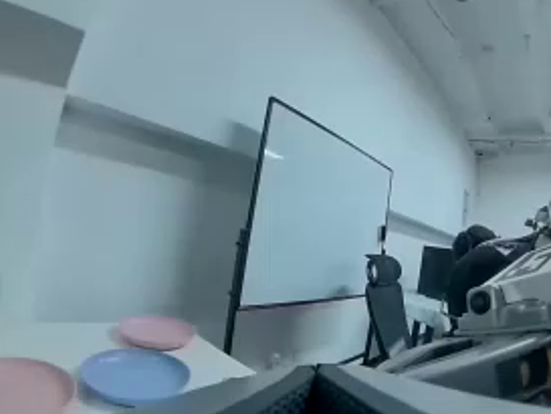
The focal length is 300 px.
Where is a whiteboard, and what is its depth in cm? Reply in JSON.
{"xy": [319, 200], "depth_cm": 159.4}
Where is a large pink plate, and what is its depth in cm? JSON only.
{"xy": [47, 386], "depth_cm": 47.5}
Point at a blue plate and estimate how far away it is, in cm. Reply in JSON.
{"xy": [118, 376], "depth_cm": 60.0}
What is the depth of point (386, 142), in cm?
250.4
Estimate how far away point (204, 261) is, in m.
1.425
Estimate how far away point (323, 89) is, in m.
1.830
